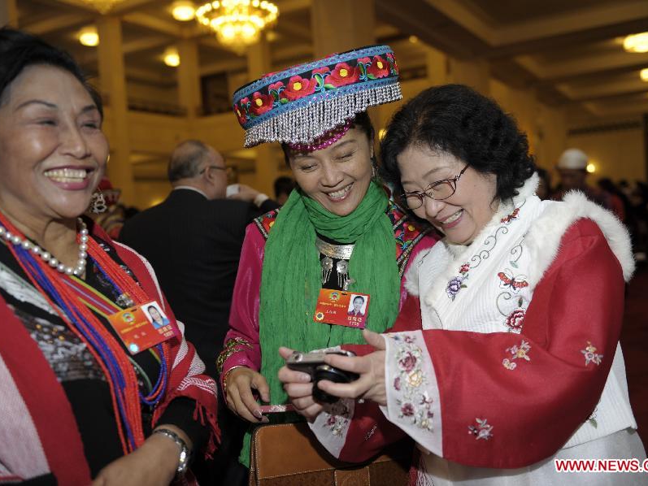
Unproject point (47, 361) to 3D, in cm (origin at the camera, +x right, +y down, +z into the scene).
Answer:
(-55, 23, 113)

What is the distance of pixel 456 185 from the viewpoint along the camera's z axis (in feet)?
4.96

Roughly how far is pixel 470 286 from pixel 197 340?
1.65 metres

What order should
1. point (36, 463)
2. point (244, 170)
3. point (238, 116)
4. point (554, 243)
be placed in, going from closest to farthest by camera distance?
point (36, 463) < point (554, 243) < point (238, 116) < point (244, 170)

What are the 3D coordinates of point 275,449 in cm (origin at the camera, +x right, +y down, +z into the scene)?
(-13, 56, 155)

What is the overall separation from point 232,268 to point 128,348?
5.06 ft

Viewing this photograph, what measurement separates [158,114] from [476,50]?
7.82 metres

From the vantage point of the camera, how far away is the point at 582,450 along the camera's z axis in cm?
138

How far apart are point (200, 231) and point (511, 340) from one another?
6.10 feet

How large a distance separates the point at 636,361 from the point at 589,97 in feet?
43.8

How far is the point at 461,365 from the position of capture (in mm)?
1222

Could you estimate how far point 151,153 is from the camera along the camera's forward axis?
13819mm

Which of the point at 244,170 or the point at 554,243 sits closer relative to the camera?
the point at 554,243

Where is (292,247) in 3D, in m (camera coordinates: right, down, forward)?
(-0.11, 0.02, 1.94)

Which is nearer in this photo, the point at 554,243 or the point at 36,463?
the point at 36,463

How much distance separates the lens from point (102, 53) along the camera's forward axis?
1198cm

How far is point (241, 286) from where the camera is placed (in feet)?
6.55

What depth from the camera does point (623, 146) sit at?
67.3 ft

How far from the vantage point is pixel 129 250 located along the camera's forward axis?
5.12ft

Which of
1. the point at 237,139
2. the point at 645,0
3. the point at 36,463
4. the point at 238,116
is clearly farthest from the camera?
the point at 237,139

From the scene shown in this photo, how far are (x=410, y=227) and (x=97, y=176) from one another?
1.01 metres

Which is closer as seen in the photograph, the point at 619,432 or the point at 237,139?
the point at 619,432

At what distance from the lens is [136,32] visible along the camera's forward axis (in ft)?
43.4
